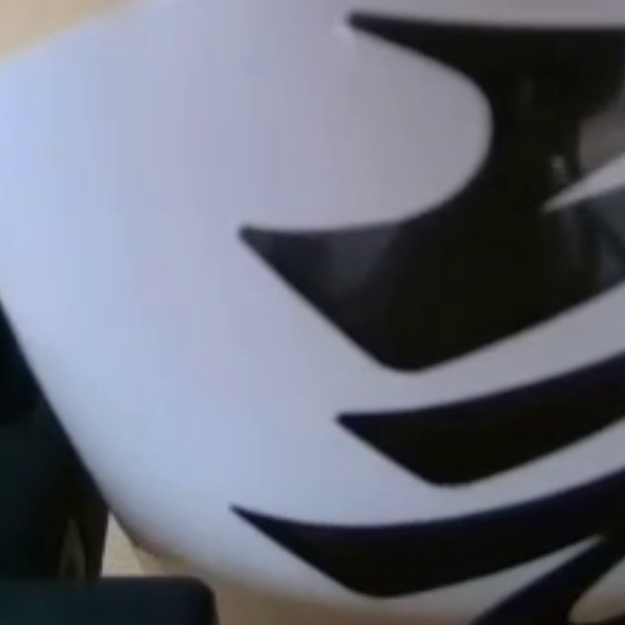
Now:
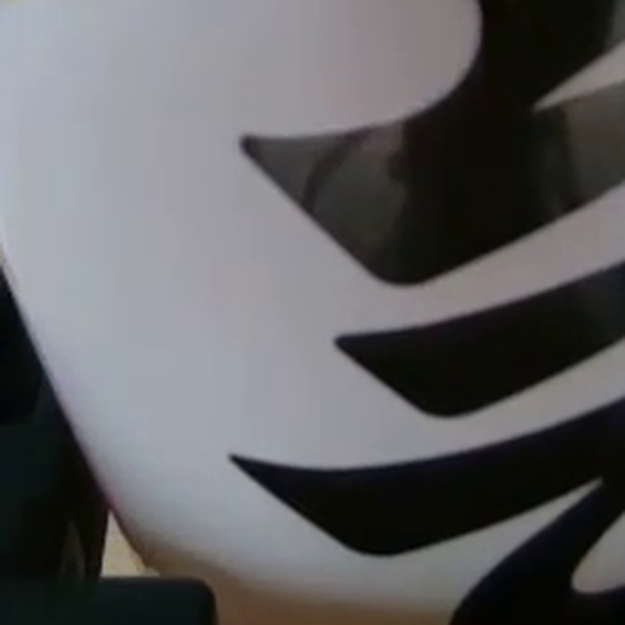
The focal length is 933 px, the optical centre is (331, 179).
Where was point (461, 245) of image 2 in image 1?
moved
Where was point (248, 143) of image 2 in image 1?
moved
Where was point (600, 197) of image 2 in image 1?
moved
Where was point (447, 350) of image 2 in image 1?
moved
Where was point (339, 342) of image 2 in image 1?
moved
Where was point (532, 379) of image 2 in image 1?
moved
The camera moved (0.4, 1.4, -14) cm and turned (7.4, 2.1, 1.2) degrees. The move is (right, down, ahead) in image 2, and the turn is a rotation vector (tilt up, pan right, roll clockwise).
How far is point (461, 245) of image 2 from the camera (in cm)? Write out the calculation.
In image 1: it moved, so can't triangulate
Depth ~ 5.7 cm
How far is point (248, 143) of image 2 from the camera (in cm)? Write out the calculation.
In image 1: it moved, so can't triangulate
Depth ~ 5.6 cm
